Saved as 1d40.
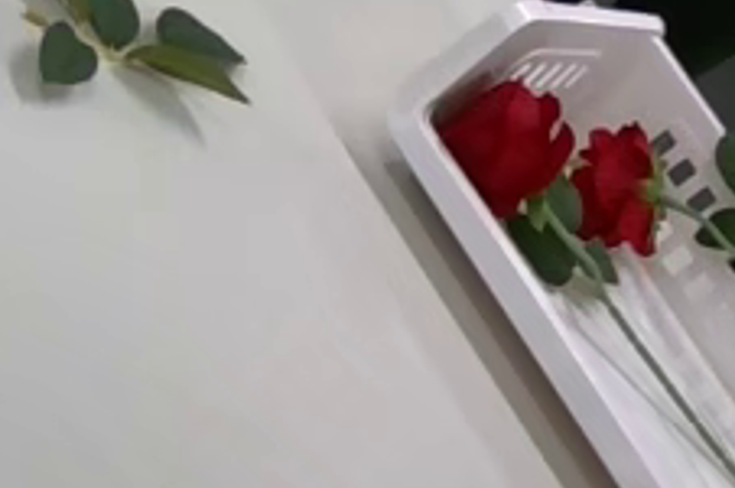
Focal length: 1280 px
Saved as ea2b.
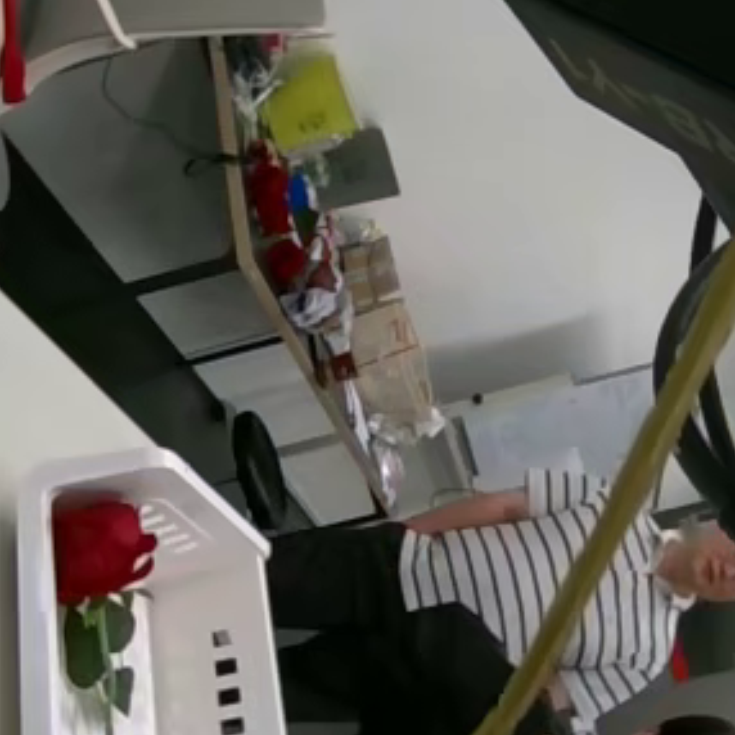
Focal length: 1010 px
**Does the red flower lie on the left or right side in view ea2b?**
left

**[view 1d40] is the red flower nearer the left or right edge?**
right

